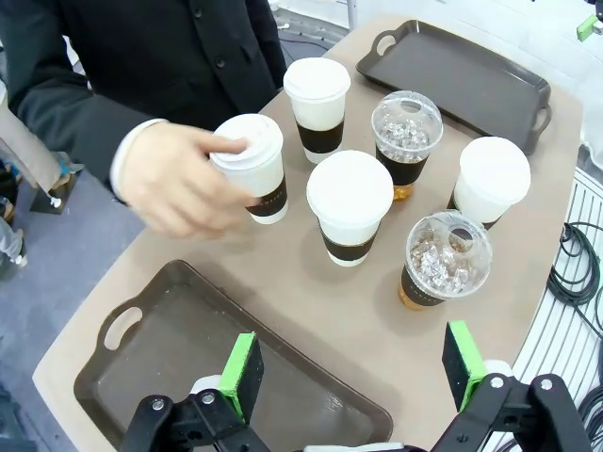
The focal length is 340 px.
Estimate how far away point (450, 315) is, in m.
0.43
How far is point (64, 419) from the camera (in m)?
0.41
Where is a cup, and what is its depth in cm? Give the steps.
Position in the image: (350, 188)
Edges: (319, 219), (392, 191)
Size in the image = sqrt((392 - 319)**2 + (219 - 191)**2) = 78 px
Physical size ~ 8.0 cm
Distance = focal length * physical size / size in the image = 340 * 8.0 / 78 = 34.9 cm
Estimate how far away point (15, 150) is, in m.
1.39
